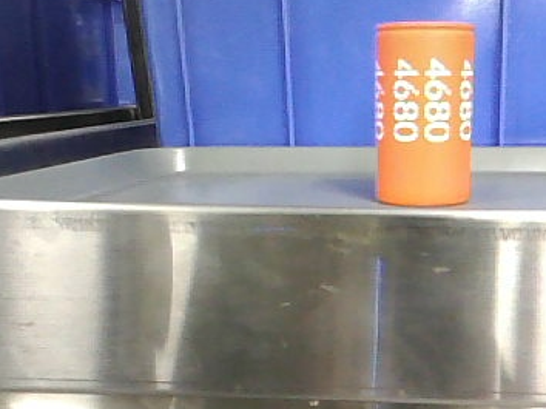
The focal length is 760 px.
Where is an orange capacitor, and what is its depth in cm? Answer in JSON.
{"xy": [424, 110], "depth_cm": 33.9}
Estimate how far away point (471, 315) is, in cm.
25.7
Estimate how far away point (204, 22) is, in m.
0.493
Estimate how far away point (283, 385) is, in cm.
27.2
